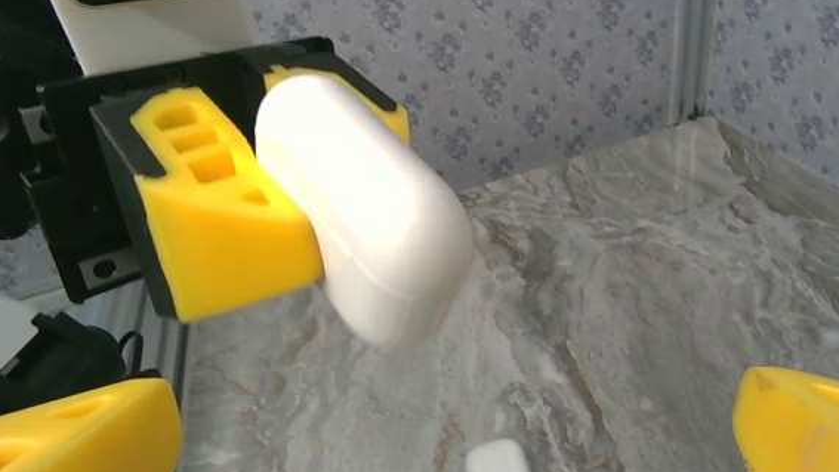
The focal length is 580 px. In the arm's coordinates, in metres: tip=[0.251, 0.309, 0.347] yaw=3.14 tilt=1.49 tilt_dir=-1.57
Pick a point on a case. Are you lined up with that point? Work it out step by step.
Case: at (367, 204)
Where the gripper would land if lowered straight down: below the picture
Gap right in the picture: about -0.013 m
Gap up in the picture: about 0.025 m
Picture right, in the arm's axes = (cos(yaw), sin(yaw)) = (cos(3.14), sin(3.14)) = (-1.000, 0.002)
Picture up, in the arm's axes = (-sin(yaw), cos(yaw)) = (-0.002, -1.000)
Move = gap right * picture right + gap up * picture up = -0.013 * (-1.000, 0.002) + 0.025 * (-0.002, -1.000) = (0.013, -0.025) m
Goal = tip + move = (0.251, 0.309) + (0.013, -0.025) = (0.264, 0.284) m
Distance to move = sqrt(0.013^2 + (-0.025)^2) = 0.028 m
Lined up (within 0.02 m)? 0.028 >= 0.02, so no
